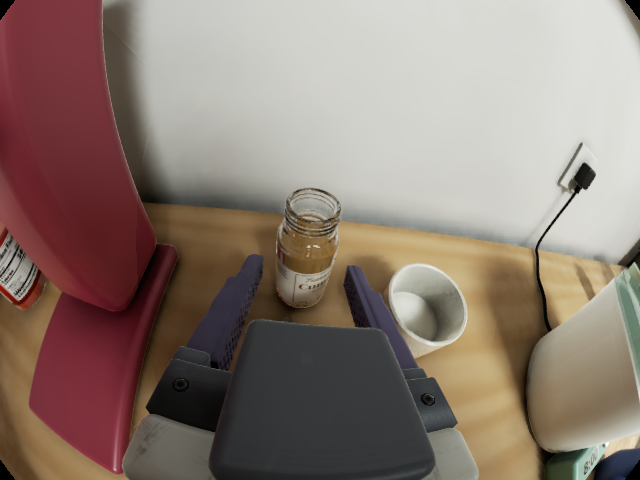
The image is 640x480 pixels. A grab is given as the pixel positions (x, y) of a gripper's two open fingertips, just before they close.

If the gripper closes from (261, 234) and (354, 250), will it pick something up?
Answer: Yes

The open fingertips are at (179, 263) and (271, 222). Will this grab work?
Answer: No

